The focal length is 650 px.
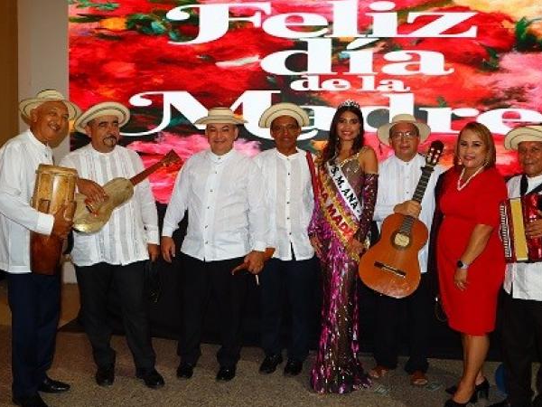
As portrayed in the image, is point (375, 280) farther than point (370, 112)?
No

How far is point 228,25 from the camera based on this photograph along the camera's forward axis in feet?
18.2

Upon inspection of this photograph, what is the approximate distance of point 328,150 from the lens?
3.73 m

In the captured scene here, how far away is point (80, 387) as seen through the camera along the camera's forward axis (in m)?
3.82

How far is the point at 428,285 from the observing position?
3910 mm

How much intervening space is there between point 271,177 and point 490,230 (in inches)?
52.4

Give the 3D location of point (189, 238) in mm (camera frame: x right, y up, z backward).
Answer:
(-493, -210, -3919)

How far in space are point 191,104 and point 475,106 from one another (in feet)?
7.86

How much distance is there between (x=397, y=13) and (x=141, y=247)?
294cm

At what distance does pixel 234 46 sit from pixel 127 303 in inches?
105

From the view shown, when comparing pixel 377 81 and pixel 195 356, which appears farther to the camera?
pixel 377 81

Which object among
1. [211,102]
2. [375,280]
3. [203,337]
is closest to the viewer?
[375,280]

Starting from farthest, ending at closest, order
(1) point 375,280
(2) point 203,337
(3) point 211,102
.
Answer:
(3) point 211,102 → (2) point 203,337 → (1) point 375,280

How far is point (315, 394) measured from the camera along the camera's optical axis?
3.73m

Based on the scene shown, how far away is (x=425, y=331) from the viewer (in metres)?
3.93

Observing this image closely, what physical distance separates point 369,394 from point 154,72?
134 inches

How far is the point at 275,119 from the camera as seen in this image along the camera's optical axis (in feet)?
12.8

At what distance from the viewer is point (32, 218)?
3.16 m

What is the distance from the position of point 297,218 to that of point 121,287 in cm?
112

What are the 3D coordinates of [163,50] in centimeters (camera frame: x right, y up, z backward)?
(-95, 135, -570)

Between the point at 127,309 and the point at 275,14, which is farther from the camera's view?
the point at 275,14

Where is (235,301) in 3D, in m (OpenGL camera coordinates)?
(-0.21, -0.59, -3.91)

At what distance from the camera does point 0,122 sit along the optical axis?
291 inches
